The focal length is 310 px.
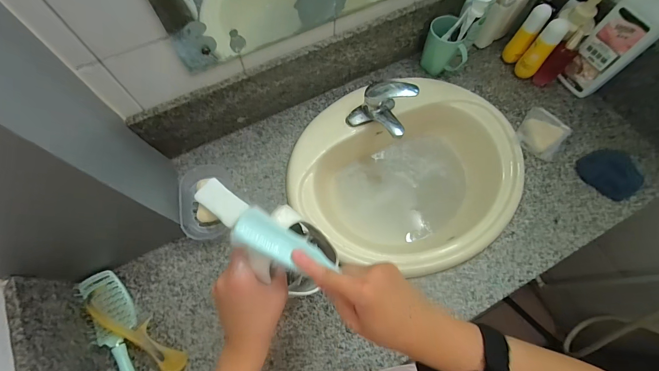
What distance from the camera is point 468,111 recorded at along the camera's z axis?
73.9 centimetres

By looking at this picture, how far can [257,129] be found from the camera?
2.386 feet

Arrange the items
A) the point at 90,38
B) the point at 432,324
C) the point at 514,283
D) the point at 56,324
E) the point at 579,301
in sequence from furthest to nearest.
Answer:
the point at 579,301 → the point at 514,283 → the point at 56,324 → the point at 90,38 → the point at 432,324

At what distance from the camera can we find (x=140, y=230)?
60.6cm

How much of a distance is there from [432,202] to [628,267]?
26.83 inches

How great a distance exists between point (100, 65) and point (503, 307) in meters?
1.59

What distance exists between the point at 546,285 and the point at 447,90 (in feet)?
3.10

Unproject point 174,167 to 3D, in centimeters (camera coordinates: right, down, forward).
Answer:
(-33.9, -4.0, 67.4)

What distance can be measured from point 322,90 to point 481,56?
41.7 centimetres

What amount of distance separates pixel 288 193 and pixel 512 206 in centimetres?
46.6

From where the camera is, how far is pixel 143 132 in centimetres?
59.3

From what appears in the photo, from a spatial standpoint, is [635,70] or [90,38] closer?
[90,38]

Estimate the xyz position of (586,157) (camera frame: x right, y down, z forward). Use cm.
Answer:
(55.5, -6.1, 67.3)

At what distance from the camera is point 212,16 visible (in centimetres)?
83.1

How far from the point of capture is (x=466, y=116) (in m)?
0.74

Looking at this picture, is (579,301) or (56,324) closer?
(56,324)

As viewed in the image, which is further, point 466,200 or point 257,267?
point 466,200

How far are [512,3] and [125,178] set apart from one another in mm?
847

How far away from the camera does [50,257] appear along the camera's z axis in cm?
49.6

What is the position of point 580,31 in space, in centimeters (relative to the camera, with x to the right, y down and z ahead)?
(51.3, -31.5, 64.1)

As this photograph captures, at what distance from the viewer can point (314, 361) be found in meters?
0.55

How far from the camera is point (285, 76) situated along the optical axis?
25.72 inches

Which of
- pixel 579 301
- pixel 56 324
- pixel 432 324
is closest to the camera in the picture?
pixel 432 324
